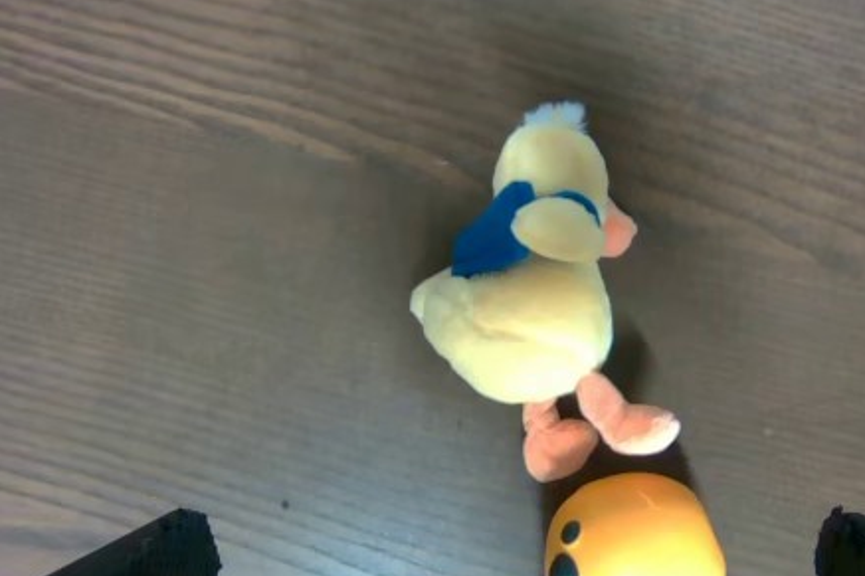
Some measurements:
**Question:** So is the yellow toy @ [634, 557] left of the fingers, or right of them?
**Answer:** right

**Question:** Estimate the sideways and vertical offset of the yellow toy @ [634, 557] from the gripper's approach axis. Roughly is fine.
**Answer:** right by 2 in, then down by 4 in

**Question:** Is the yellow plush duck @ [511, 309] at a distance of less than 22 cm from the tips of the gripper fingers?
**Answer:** yes

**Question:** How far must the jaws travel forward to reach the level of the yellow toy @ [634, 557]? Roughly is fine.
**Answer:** 4 in

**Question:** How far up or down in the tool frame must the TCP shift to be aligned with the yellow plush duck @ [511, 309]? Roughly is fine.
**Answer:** down by 1 in

